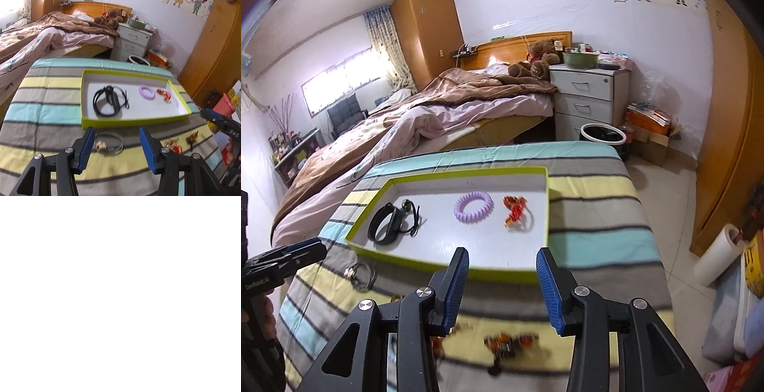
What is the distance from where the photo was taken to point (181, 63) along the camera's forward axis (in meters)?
1.455

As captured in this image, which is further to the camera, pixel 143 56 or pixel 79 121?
pixel 143 56

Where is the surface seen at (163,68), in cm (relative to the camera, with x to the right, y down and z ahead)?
(58.8, -40.3, 137.9)

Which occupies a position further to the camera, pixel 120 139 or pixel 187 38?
pixel 187 38

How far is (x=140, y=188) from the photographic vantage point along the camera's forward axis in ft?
0.436

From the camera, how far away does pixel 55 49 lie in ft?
1.950

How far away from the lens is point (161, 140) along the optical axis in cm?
21.3

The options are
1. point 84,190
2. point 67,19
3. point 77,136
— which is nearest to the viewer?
point 84,190

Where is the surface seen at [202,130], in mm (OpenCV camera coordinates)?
(266, 104, 269)

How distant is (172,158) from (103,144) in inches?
4.91

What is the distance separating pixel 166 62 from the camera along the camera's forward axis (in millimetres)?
1337

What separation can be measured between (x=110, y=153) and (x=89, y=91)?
0.504 ft

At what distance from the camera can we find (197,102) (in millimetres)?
881

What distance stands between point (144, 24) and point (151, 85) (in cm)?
102.7

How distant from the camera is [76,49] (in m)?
0.737

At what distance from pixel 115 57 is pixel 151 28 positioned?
2.081 ft

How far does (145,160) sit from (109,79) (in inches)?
8.78

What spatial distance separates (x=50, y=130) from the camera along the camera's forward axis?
16.0cm

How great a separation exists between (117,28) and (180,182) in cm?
135.0

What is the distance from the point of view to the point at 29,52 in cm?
36.5

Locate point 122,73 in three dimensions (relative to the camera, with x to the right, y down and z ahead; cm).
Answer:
(0.4, -6.9, 30.3)

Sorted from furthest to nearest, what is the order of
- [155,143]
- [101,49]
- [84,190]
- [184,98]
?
[101,49], [184,98], [84,190], [155,143]

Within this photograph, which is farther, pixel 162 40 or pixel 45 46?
pixel 162 40
